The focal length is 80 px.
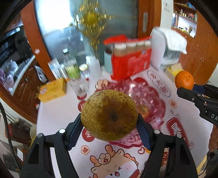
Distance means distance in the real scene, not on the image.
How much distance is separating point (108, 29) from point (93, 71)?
273mm

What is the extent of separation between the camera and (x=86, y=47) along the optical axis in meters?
0.455

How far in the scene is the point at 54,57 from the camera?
419mm

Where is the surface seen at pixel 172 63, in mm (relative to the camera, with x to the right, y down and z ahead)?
(429, -200, 414)

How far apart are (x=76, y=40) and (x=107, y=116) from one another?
0.499 metres

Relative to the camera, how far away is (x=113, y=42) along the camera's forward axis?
1.030ft

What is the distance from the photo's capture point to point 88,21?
0.325 m

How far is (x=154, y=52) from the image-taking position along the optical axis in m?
0.440

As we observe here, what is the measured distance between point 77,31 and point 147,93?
49.1 centimetres

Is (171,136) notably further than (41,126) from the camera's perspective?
No

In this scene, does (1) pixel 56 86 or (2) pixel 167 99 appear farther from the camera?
(1) pixel 56 86

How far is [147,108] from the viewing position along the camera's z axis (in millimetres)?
284

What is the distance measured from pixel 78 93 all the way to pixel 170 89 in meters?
0.519

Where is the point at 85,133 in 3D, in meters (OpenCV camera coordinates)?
(-0.092, 0.161, 0.302)

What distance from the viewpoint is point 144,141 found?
0.229ft

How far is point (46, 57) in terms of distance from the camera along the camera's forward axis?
1.223ft

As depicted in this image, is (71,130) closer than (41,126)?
Yes
